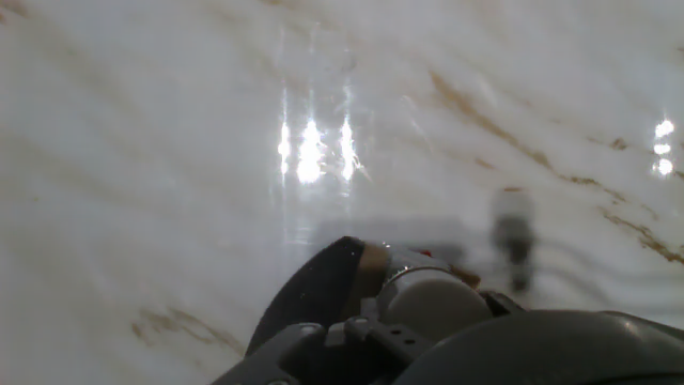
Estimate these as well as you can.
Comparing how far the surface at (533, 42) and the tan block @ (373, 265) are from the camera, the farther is the surface at (533, 42).
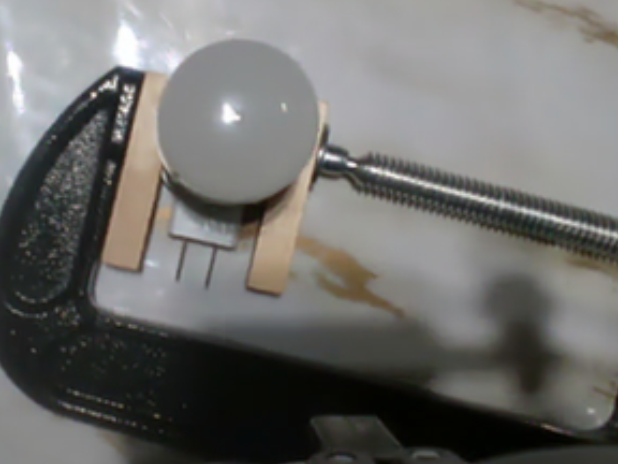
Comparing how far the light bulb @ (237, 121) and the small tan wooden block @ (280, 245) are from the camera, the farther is the small tan wooden block.
